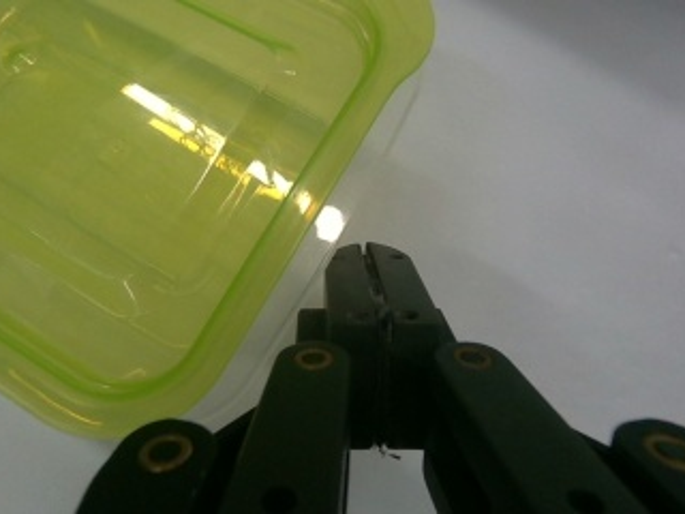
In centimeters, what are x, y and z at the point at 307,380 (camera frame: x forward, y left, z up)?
(6.6, 0.5, -1.8)

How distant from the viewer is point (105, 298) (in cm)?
12.1

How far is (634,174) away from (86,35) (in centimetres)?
18.2

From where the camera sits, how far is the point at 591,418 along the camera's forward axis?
0.129m

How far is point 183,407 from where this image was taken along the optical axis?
11.2 centimetres

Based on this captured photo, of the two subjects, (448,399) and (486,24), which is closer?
(448,399)

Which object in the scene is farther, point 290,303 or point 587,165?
point 587,165

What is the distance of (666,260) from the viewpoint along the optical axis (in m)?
0.140

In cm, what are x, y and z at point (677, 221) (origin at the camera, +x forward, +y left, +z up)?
(14.3, -10.0, 1.1)

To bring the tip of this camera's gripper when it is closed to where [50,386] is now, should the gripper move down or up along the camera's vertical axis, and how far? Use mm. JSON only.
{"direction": "down", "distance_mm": 26}

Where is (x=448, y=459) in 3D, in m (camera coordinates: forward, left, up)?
(0.067, -0.015, -0.029)

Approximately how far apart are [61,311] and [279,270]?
0.059m

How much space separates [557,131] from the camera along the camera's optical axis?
14.9cm

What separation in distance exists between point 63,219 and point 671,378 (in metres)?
0.176

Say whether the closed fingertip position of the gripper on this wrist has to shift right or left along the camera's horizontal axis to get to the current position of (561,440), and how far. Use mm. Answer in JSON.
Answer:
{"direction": "right", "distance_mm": 21}

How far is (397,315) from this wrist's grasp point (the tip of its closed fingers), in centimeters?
3.4

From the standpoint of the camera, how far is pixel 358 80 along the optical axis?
14.9 centimetres

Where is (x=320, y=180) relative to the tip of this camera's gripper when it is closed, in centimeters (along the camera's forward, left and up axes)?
(2.2, 1.1, 2.8)

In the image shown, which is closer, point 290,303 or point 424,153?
point 290,303

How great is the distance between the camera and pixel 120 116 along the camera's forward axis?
0.455ft

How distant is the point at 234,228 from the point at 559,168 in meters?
0.101

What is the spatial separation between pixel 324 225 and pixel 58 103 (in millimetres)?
93

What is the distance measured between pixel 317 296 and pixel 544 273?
68 mm

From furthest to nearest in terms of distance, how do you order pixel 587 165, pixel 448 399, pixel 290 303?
pixel 587 165 → pixel 290 303 → pixel 448 399

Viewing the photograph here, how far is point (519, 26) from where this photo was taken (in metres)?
0.158

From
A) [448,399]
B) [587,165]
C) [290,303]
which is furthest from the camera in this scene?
[587,165]

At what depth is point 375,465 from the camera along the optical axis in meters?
0.124
